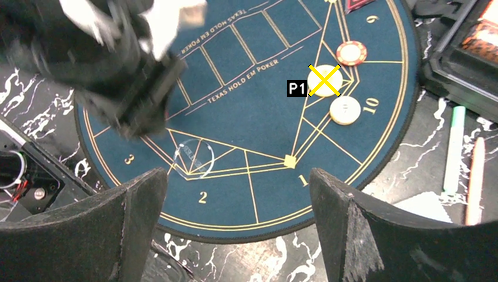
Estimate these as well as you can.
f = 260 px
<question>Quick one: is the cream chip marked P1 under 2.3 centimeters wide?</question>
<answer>no</answer>
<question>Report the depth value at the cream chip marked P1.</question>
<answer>around 38.6 centimeters</answer>
